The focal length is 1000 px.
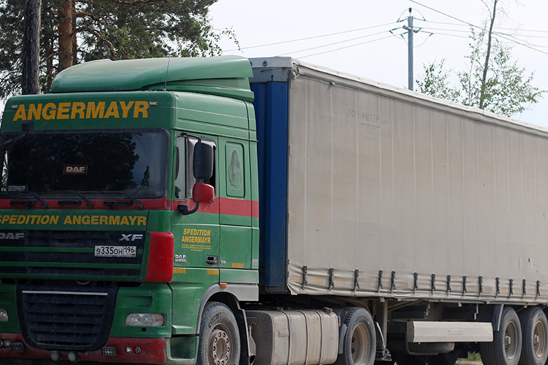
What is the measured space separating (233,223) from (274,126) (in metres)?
1.54

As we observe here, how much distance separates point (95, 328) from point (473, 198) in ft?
26.5

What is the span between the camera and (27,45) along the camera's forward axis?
613 inches

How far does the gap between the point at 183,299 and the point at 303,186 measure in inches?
103

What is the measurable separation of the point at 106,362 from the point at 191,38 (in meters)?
14.8

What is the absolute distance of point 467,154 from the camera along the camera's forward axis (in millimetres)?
17236

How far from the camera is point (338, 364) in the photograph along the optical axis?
14.4m

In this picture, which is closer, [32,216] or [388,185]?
[32,216]

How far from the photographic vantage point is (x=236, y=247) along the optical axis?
1243 centimetres

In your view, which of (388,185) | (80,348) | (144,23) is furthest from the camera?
(144,23)

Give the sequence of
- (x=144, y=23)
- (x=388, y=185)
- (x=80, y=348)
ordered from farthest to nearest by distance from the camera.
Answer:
(x=144, y=23), (x=388, y=185), (x=80, y=348)

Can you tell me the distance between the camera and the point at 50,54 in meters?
23.9

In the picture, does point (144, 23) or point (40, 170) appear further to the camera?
point (144, 23)

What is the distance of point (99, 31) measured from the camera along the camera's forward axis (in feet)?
80.0

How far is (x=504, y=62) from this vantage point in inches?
1479

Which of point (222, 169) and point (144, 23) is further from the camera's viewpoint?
point (144, 23)

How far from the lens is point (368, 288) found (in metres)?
14.5

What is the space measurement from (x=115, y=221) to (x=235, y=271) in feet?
5.91

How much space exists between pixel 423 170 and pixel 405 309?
2.29 metres

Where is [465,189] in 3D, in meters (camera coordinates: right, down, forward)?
(3.25, 0.12, 17.06)

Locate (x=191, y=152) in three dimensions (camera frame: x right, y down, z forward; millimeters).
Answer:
(-965, -354, 11701)

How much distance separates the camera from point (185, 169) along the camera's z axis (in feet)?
38.1

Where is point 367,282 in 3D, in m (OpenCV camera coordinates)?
(1.35, 1.44, 14.47)
